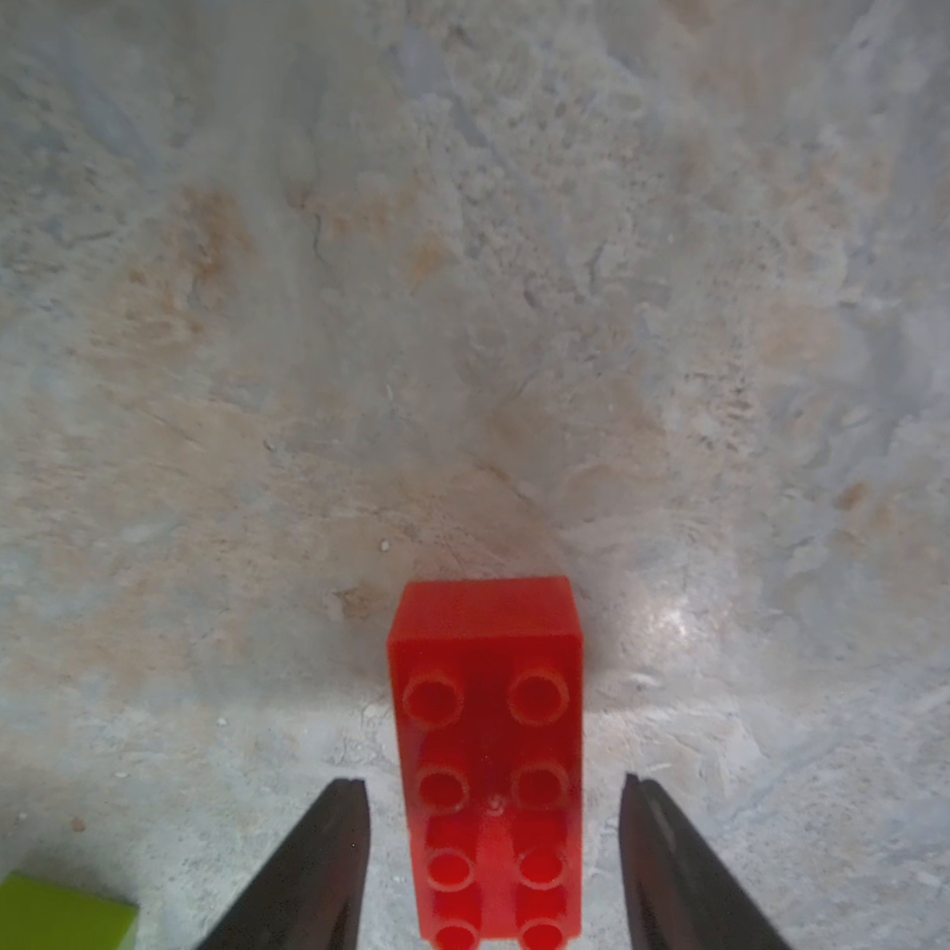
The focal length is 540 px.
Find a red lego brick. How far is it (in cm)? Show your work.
Pixel: (490, 763)
Opposite edges: (401, 763), (581, 763)
Size in the image = 581 - 401 = 180 px
True size ≈ 3.0 cm
Depth = focal length * true size / size in the image = 540 * 3.0 / 180 = 9.0 cm
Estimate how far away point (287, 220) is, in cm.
8.0
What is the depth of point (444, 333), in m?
0.085
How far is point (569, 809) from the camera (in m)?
0.090
